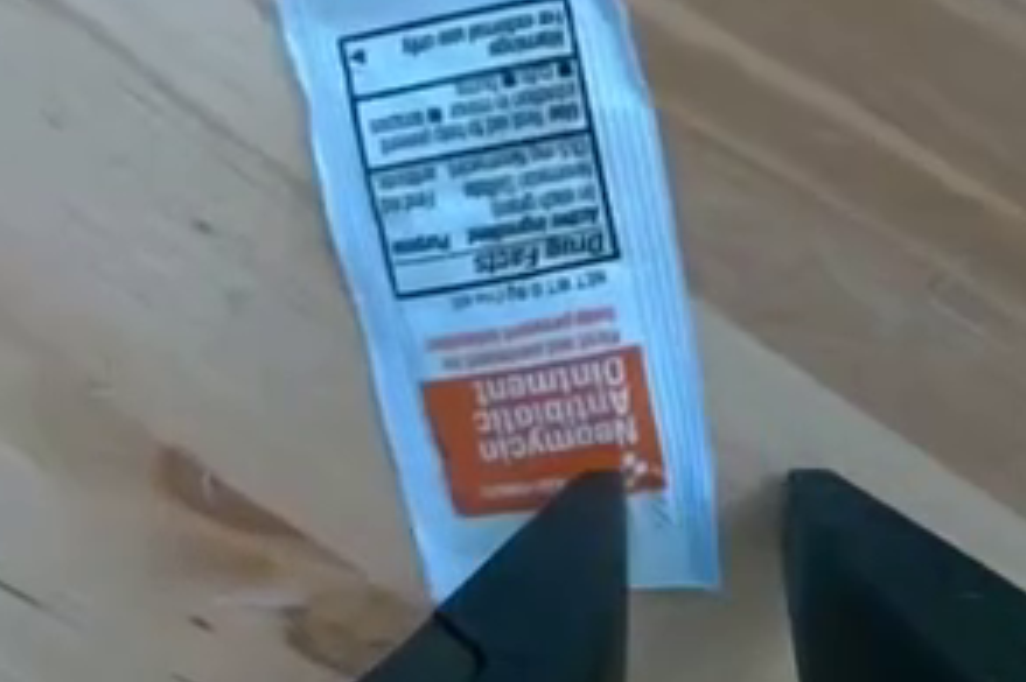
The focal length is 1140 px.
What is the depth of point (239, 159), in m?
0.10
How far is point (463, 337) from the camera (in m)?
0.10
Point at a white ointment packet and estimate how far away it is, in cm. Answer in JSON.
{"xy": [495, 253], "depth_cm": 9.8}
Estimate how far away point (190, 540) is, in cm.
11.2
